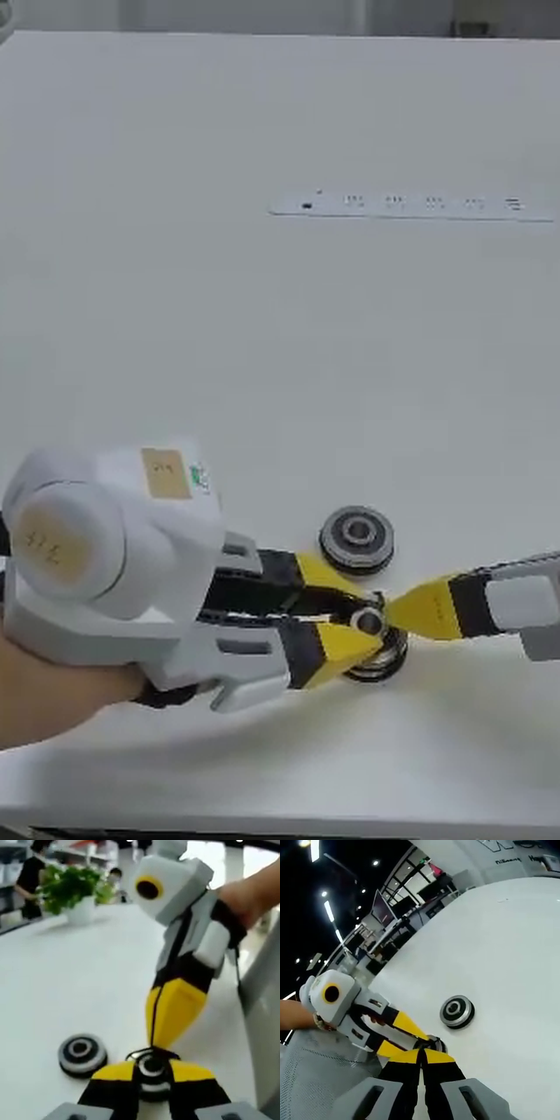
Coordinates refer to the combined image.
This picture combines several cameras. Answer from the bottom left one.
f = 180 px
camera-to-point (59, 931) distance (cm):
69.7
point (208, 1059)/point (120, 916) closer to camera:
point (208, 1059)
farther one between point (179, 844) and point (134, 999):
point (134, 999)
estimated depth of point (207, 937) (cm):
11.7
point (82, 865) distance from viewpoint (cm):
301.8
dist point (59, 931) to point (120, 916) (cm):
35.4
